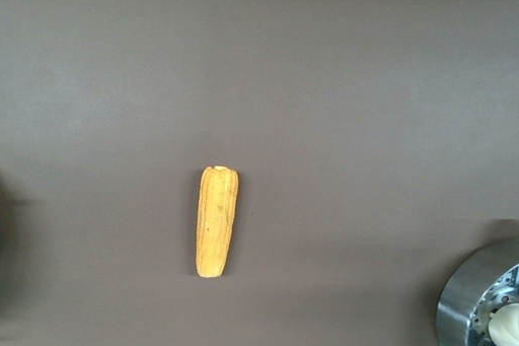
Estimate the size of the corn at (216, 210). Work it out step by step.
Actual span: about 15.4 cm
Edge pixels: (209, 277), (221, 167)
Span in pixels = sqrt((221 - 209)^2 + (277 - 167)^2) = 111 px
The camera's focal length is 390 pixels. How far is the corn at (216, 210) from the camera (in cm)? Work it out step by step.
Depth = focal length * actual span / span in pixels = 390 * 15.4 / 111 = 54.1 cm
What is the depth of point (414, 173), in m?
0.556
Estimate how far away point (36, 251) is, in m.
0.582
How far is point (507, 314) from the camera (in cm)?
55.4
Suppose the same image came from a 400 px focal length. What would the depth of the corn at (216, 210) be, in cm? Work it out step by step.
Depth = focal length * actual span / span in pixels = 400 * 15.4 / 111 = 55.5 cm
